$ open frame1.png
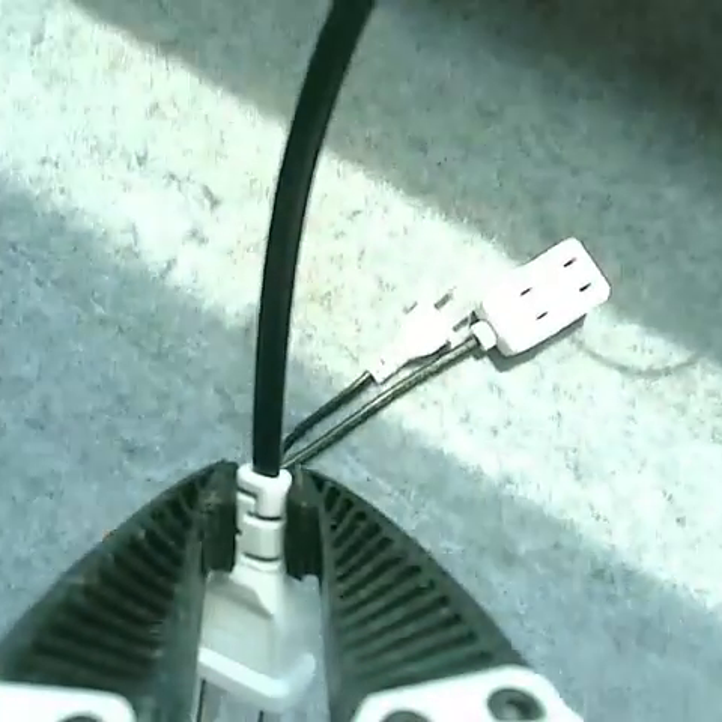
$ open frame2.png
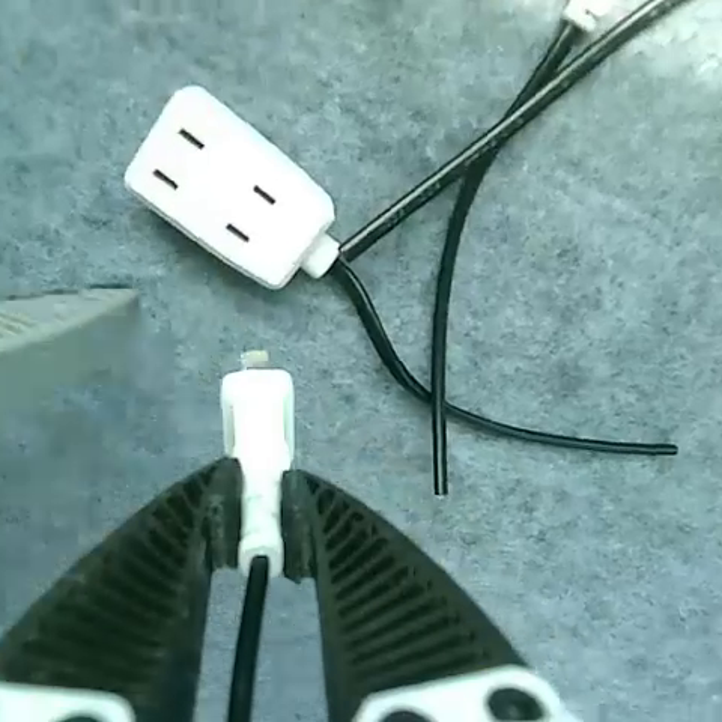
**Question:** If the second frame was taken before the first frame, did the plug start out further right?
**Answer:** no

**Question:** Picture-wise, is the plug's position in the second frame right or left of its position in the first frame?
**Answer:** left

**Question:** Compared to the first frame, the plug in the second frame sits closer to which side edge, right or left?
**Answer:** left

